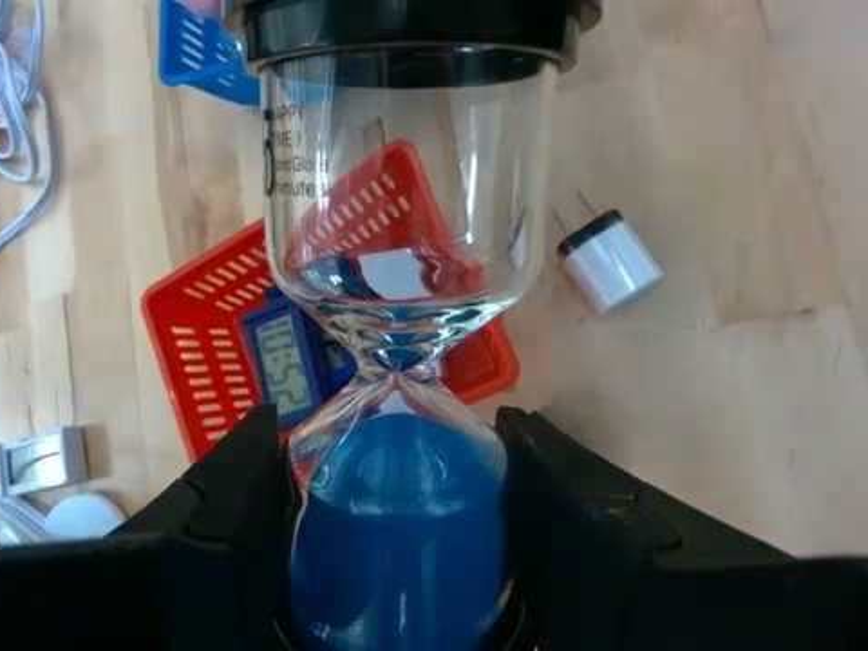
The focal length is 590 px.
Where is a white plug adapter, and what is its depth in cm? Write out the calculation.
Location: (608, 259)
Edge pixels: (584, 226), (633, 298)
Size in the image = √((633 − 584)² + (298 − 226)²) = 87 px
Physical size ≈ 3.5 cm
Distance = focal length × physical size ÷ size in the image = 590 × 3.5 ÷ 87 = 23.7 cm
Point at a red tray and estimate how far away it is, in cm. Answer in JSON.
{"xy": [205, 344], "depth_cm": 30.1}
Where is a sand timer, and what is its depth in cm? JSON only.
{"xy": [395, 308], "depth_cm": 8.3}
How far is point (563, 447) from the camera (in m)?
0.088
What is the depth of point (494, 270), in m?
0.084
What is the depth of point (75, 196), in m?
0.389
